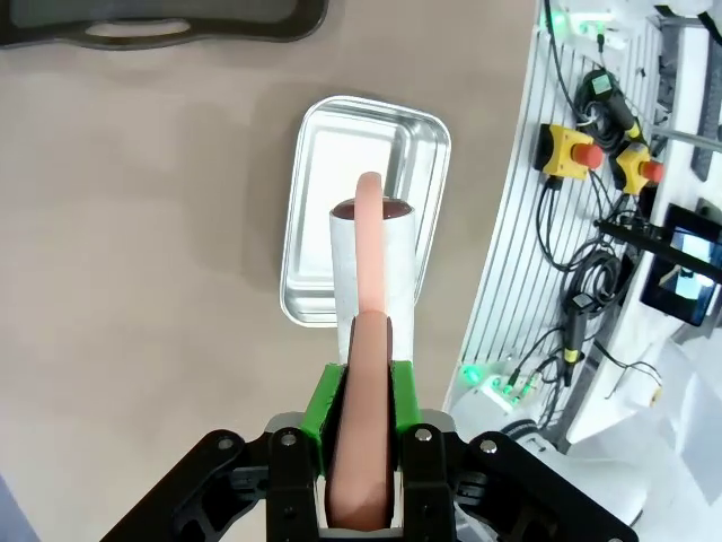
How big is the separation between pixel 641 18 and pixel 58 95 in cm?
75.3

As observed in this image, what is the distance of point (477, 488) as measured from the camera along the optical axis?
9.7 cm

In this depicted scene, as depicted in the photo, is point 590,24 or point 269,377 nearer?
point 269,377

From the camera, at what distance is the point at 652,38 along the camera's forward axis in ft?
2.011

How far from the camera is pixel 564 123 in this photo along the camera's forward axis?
608 millimetres

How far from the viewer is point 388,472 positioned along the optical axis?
0.103 meters

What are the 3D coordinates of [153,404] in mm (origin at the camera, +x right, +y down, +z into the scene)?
(-210, 130, 369)

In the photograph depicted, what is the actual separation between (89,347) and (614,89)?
80.3 centimetres

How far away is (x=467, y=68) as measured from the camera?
356 millimetres

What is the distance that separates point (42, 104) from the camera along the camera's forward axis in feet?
0.765

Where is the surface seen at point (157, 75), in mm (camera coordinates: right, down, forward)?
(-158, -157, 265)

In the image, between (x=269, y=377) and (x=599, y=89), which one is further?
(x=599, y=89)

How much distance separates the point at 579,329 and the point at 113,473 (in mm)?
841

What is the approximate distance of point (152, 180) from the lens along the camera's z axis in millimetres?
295

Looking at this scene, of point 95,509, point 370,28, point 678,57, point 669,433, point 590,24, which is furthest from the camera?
point 669,433

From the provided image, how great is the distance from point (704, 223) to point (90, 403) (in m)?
1.146

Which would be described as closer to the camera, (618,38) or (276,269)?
(276,269)

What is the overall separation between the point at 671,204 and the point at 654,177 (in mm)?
219

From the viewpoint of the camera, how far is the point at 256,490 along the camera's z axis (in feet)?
0.334

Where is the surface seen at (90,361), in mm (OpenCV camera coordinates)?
(-257, 81, 327)

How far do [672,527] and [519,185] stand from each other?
2.312 metres

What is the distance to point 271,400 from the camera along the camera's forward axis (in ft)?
1.373

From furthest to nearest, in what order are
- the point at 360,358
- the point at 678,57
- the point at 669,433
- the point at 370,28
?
the point at 669,433, the point at 678,57, the point at 370,28, the point at 360,358
